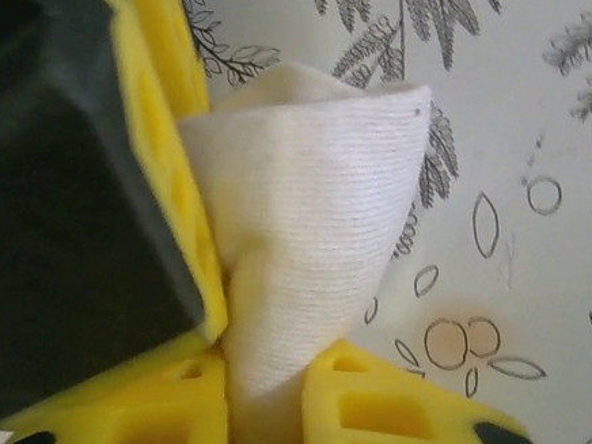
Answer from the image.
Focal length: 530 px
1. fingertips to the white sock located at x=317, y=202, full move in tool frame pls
8 millimeters to the right, 33 millimeters up, 1 millimeter forward
